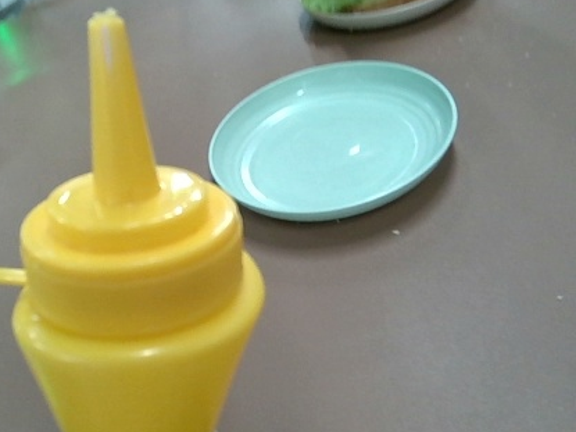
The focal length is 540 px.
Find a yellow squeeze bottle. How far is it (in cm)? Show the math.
Location: (140, 303)
Edge pixels: (22, 260), (248, 334)
Size in pixels = sqrt((248 - 22)**2 + (334 - 260)**2) = 238 px
True size ~ 3.2 cm
Distance from the camera = focal length * true size / size in pixels = 540 * 3.2 / 238 = 7.3 cm
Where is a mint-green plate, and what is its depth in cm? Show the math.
Location: (335, 139)
Edge pixels: (210, 166), (457, 116)
Size in pixels = sqrt((457 - 210)**2 + (166 - 116)**2) = 252 px
True size ~ 19.4 cm
Distance from the camera = focal length * true size / size in pixels = 540 * 19.4 / 252 = 41.6 cm
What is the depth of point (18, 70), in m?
0.81
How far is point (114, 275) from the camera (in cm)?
6.6
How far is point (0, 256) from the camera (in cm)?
49.4
